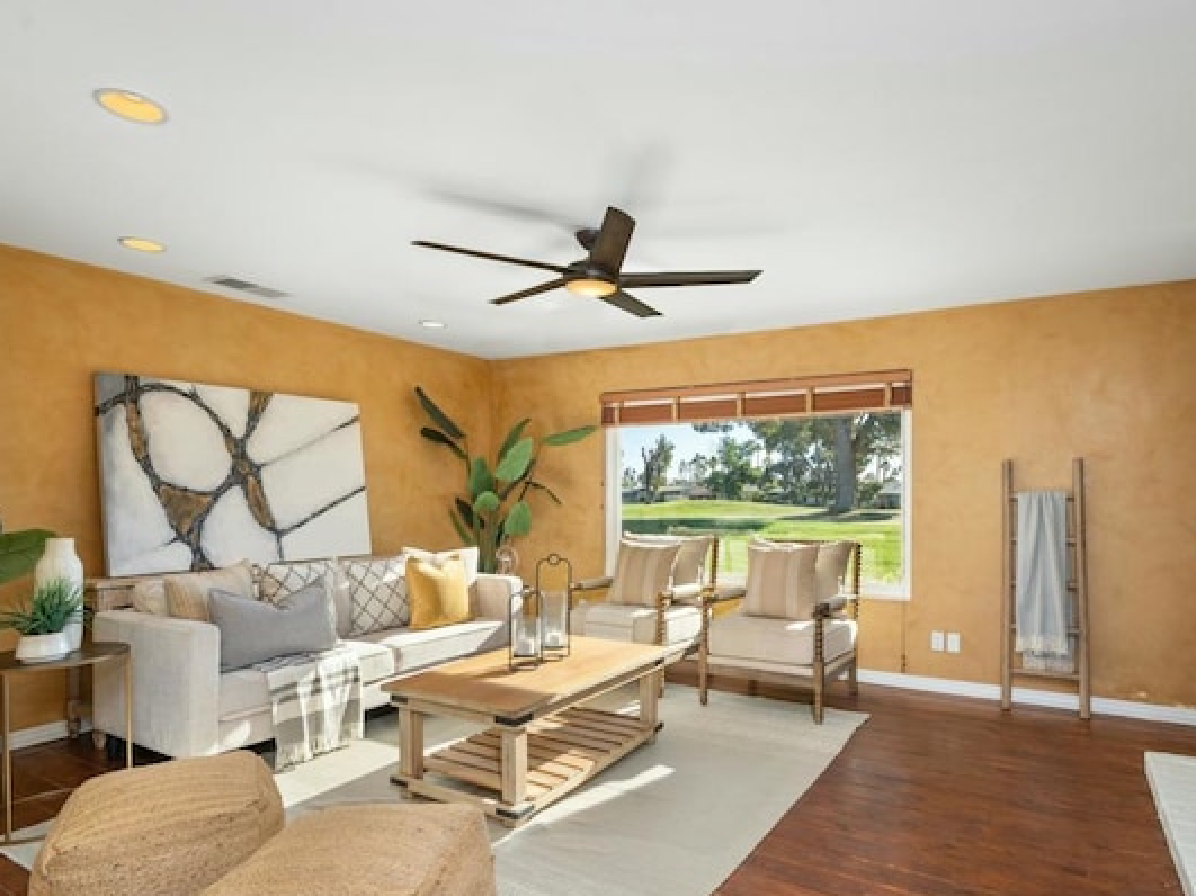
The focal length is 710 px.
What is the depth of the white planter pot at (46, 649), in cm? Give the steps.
Edge pixels: (14, 651), (71, 644)
Actual size ~ 23.0 cm
Size in pixels = sqrt((71 - 14)**2 + (651 - 644)**2) = 57 px
Depth = focal length * actual size / size in pixels = 710 * 23.0 / 57 = 286.5 cm
